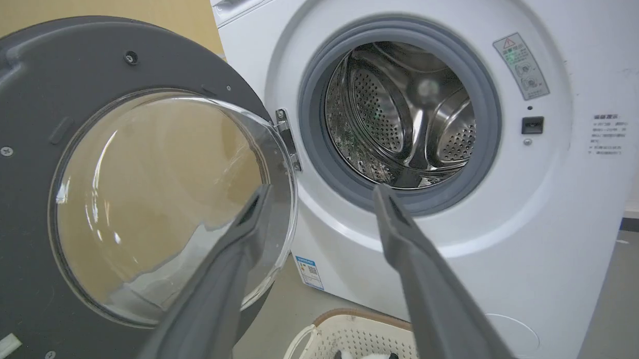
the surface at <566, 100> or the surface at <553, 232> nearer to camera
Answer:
the surface at <566, 100>
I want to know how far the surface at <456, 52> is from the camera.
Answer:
0.31 m
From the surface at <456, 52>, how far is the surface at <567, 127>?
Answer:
0.16 m
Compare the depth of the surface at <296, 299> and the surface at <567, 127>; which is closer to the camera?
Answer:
the surface at <567, 127>
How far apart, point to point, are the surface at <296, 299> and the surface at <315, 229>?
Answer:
0.29 m
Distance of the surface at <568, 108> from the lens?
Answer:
0.27 m
